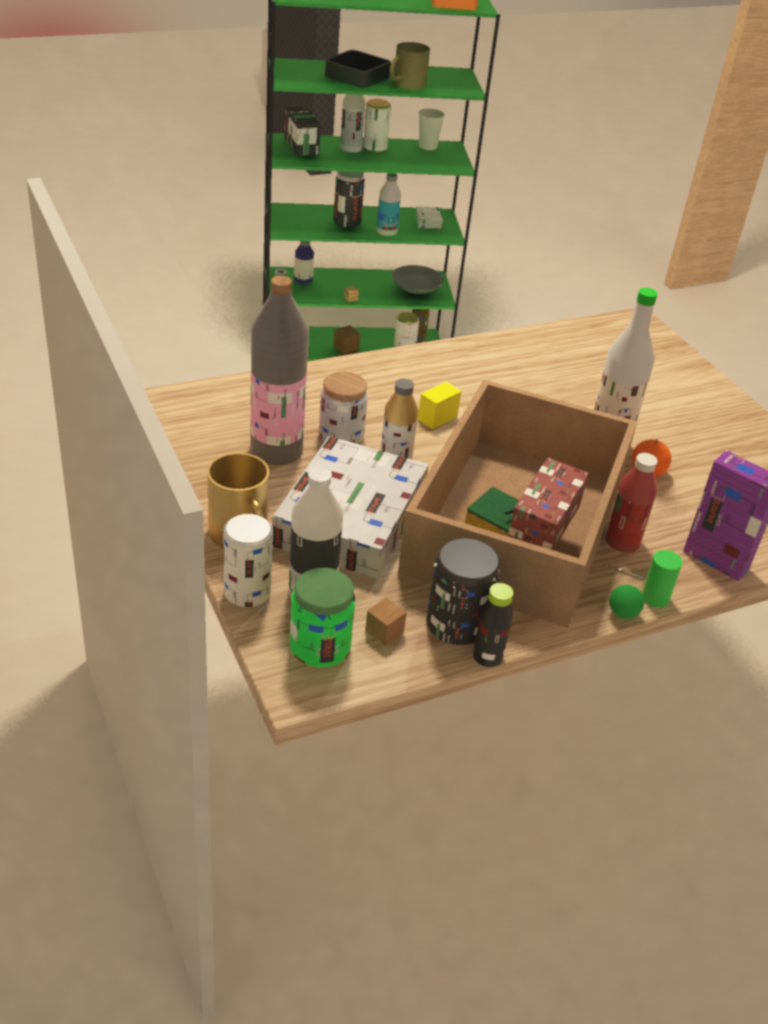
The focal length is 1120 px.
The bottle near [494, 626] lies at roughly 4.8 feet from the camera.
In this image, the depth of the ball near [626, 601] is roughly 5.2 feet.
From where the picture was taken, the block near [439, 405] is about 6.3 feet away.
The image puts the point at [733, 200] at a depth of 12.1 feet.
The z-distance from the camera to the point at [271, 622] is 5.1 feet.
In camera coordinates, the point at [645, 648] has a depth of 8.2 feet.
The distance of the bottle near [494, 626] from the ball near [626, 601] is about 0.8 feet.
